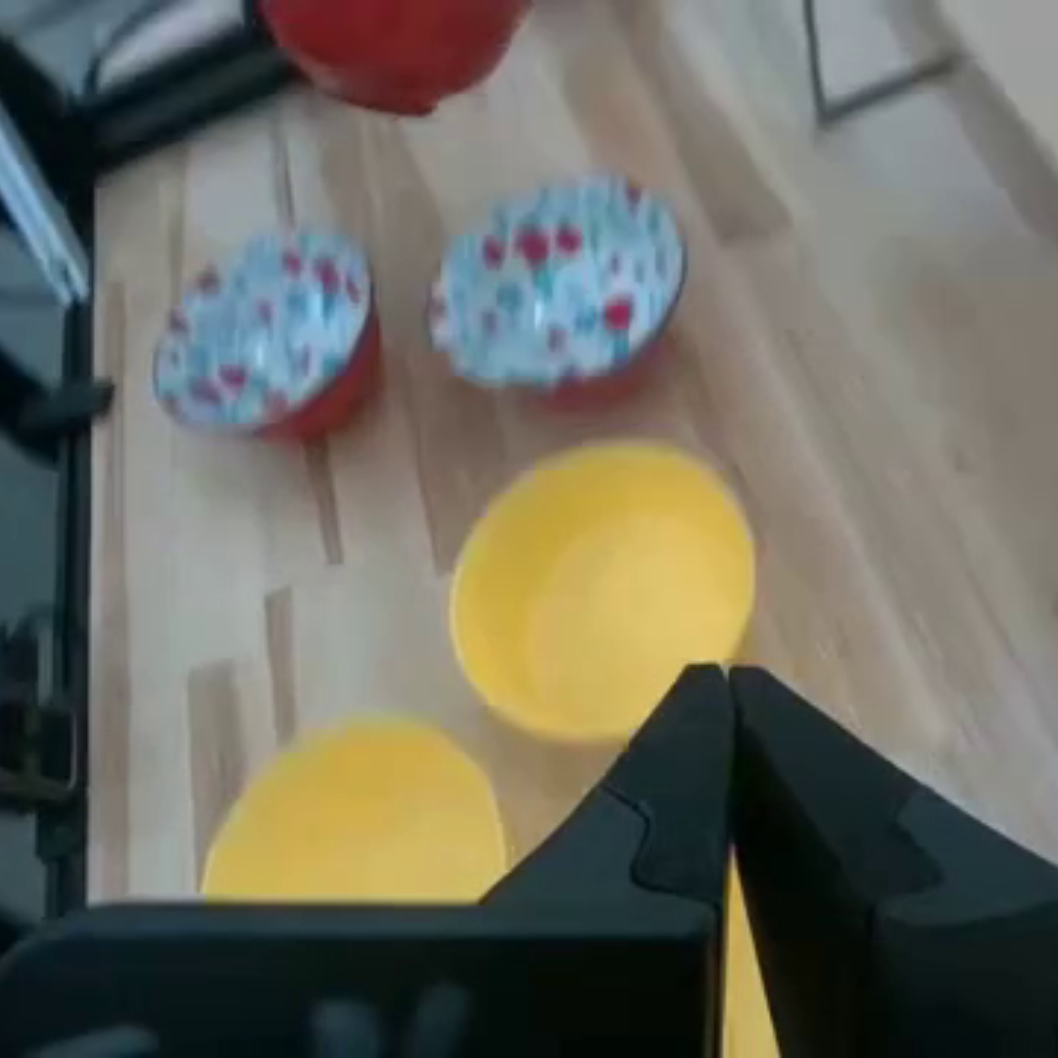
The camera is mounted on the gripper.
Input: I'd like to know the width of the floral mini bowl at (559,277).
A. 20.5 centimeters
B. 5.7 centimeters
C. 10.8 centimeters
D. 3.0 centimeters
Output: C. 10.8 centimeters
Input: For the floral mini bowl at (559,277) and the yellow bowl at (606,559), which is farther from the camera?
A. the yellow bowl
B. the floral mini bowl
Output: B. the floral mini bowl
